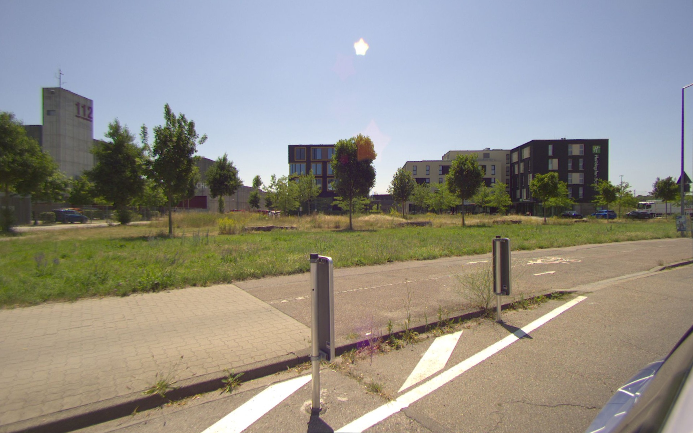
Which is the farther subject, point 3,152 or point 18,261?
point 3,152

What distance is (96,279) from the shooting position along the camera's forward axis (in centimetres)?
643

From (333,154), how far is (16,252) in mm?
19763

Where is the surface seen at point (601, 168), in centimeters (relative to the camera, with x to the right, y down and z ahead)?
(5537, -901, 7641)

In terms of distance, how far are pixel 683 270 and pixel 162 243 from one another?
1666cm

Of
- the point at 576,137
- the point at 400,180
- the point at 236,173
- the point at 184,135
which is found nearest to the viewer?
the point at 184,135

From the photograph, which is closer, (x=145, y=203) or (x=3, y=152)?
(x=3, y=152)

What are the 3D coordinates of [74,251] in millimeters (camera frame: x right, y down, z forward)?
(-8876, 1257, 11873)

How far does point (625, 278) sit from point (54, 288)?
11.2 m

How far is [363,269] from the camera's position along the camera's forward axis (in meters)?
8.29

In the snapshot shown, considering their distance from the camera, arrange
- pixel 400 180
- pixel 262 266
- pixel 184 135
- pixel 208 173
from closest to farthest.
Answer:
pixel 262 266, pixel 184 135, pixel 400 180, pixel 208 173

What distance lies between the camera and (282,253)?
10057mm

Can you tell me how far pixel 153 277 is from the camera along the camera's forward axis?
20.8ft

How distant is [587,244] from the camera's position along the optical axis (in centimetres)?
1444

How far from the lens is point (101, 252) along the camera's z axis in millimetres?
11793

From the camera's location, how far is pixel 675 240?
56.3 ft

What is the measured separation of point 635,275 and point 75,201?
51191 millimetres

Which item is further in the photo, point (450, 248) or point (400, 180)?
point (400, 180)

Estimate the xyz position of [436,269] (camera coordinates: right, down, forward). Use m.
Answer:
(2.21, 1.29, 8.35)

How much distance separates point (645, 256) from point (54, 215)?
52677 mm

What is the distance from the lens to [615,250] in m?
12.8

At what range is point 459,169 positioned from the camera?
32.2m

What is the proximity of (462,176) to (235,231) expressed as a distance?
2061 centimetres
